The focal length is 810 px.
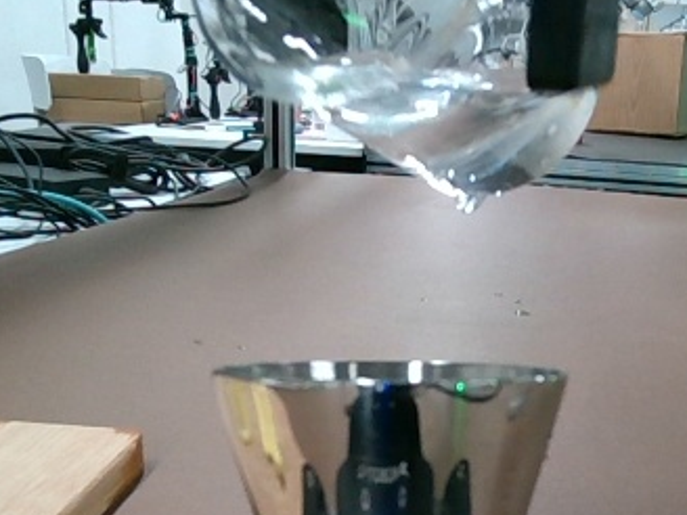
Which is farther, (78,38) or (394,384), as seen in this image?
(78,38)

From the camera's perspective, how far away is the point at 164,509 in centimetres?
30.5

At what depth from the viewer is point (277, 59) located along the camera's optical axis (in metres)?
0.21

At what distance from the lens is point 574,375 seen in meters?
0.45

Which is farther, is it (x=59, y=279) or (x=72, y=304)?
(x=59, y=279)

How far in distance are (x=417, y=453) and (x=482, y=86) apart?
13.3 cm

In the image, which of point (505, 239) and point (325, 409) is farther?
point (505, 239)

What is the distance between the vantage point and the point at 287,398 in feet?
0.32

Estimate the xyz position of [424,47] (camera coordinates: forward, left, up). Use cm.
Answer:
(20.6, -2.0, 5.1)

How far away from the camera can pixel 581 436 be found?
0.37m

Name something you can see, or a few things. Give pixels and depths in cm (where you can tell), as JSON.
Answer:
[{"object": "shiny metal cone cup", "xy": [388, 457], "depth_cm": 9.4}, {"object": "beaker", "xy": [380, 17]}]

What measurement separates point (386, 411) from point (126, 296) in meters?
0.53

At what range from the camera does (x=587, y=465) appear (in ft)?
1.10

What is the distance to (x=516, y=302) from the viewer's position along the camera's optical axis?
598 millimetres

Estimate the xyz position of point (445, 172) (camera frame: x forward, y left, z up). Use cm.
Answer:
(22.6, -2.8, 2.3)

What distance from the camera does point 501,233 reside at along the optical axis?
34.28 inches

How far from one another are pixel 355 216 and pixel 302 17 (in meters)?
0.74

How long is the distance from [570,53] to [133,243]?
2.073 feet
